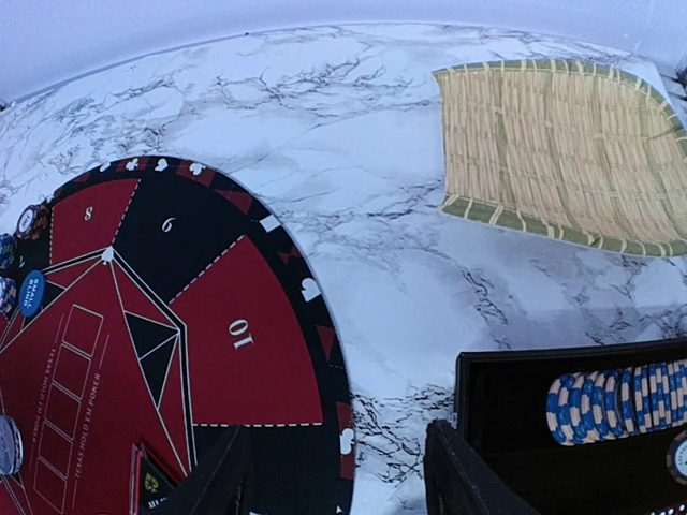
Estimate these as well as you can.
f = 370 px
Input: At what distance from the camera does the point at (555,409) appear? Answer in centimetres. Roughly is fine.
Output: 15 centimetres
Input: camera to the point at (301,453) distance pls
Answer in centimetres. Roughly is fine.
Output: 20 centimetres
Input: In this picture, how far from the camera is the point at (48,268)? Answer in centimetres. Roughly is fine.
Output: 29 centimetres
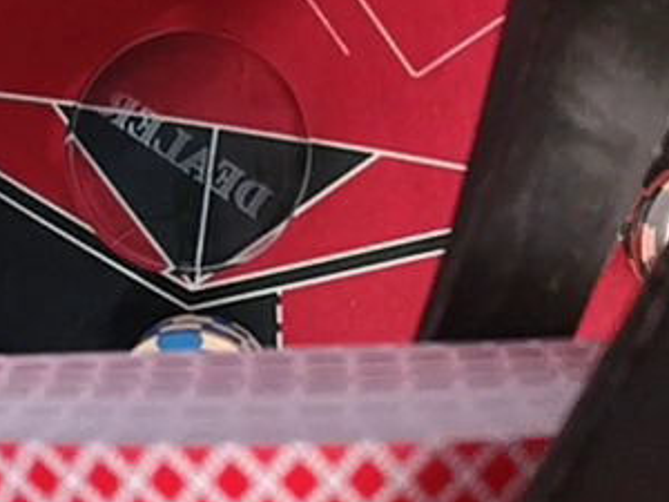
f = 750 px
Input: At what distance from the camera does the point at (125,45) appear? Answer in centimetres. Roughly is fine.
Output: 18 centimetres
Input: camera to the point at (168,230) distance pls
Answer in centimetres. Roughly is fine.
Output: 18 centimetres
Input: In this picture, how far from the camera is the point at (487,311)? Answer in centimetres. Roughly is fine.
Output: 7 centimetres
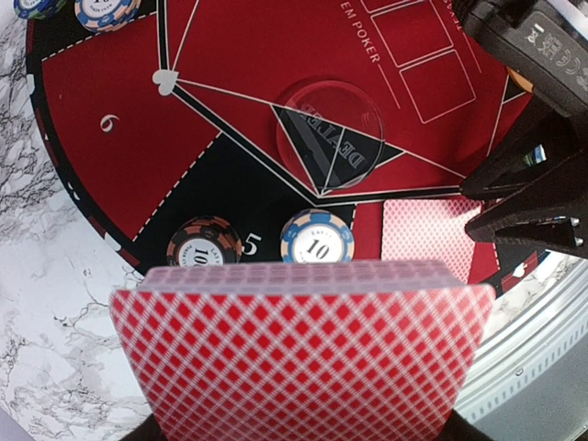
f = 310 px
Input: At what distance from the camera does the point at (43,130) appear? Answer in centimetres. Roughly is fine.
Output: 15 centimetres
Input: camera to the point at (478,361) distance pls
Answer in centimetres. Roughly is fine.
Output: 24 centimetres
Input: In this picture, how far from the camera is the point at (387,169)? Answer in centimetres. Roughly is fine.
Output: 18 centimetres
